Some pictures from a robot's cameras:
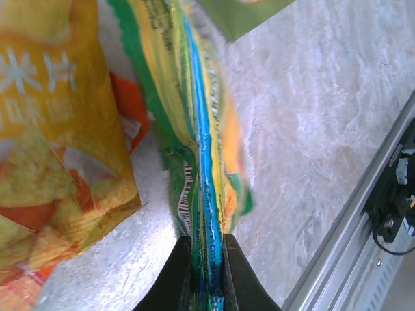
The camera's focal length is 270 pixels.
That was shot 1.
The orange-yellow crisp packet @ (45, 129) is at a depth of 112mm.
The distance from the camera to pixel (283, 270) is 248mm.
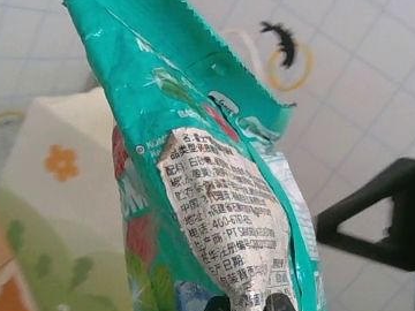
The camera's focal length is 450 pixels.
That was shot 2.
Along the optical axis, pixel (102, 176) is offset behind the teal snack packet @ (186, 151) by 221mm.
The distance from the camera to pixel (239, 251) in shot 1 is 79mm.
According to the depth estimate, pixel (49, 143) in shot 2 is 314mm from the camera.
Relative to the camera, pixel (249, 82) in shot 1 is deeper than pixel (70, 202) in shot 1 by 113mm.
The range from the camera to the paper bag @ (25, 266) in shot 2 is 344mm.
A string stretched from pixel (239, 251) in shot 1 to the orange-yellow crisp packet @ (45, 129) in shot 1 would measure 94mm.
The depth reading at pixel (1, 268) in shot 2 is 352mm.
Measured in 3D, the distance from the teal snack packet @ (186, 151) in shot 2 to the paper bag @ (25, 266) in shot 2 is 299mm.
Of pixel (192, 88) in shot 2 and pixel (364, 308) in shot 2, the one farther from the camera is pixel (364, 308) in shot 2.
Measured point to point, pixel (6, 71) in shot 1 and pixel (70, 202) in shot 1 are 60mm apart.
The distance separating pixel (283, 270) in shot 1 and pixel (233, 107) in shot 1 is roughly 156mm.
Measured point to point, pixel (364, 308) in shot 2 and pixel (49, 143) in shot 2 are 610mm apart.
